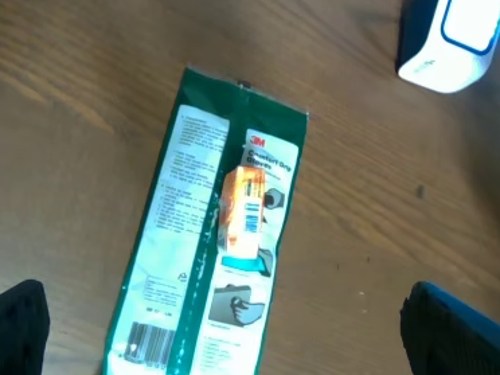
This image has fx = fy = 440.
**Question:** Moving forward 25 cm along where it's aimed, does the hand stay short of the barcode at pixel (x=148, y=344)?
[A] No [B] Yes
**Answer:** [A]

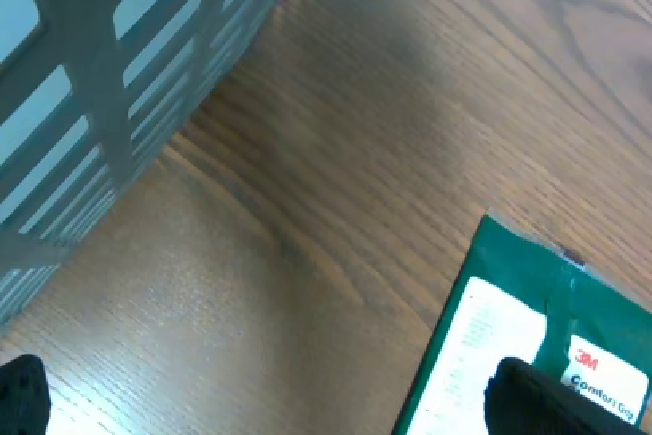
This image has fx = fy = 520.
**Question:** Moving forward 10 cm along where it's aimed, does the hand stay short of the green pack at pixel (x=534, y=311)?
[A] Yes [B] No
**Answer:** [A]

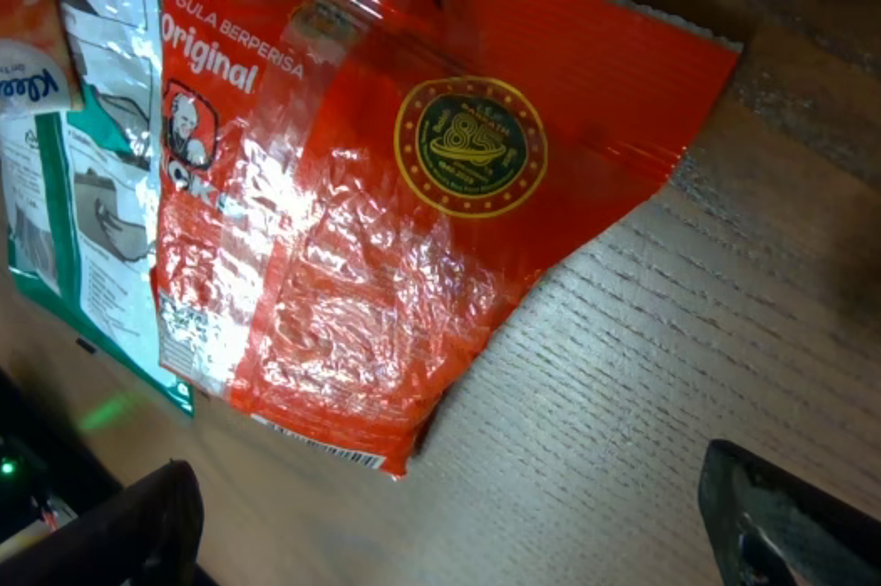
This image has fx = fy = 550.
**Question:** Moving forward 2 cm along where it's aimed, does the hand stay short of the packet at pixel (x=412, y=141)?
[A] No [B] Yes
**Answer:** [B]

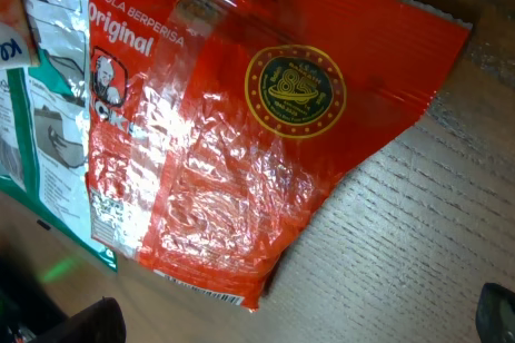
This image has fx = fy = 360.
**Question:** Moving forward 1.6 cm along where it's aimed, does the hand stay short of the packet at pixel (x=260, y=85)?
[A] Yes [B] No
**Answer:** [A]

